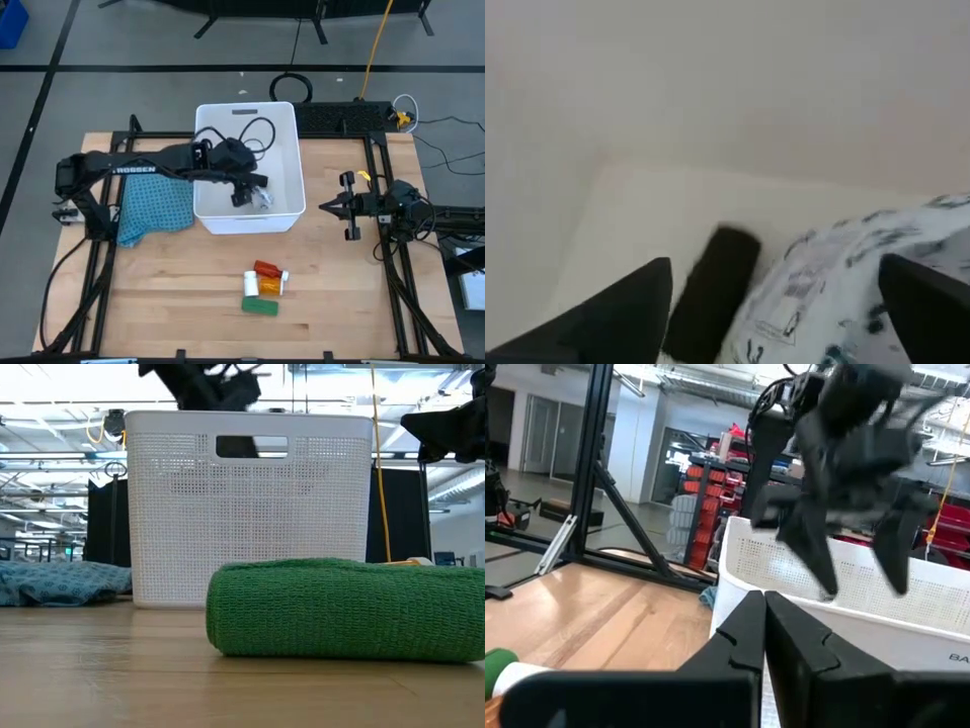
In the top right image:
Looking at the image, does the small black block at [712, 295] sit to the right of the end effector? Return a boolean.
false
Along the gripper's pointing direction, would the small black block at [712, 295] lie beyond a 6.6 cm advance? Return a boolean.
true
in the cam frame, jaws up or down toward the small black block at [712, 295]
down
